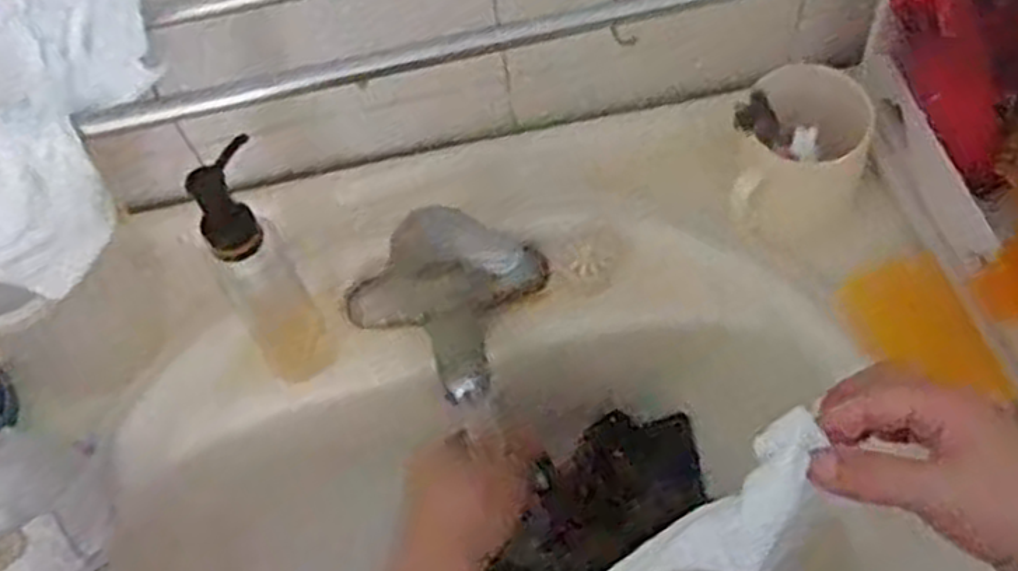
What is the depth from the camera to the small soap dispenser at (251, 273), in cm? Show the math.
Edge pixels: (214, 160), (306, 379)
Actual size parallel to the image plane ≈ 12.9 cm
Size in the image = √((306 − 214)² + (379 − 160)²) = 238 px
Focal length ≈ 1050 px
Depth = focal length × actual size ÷ size in the image = 1050 × 12.9 ÷ 238 = 56.9 cm
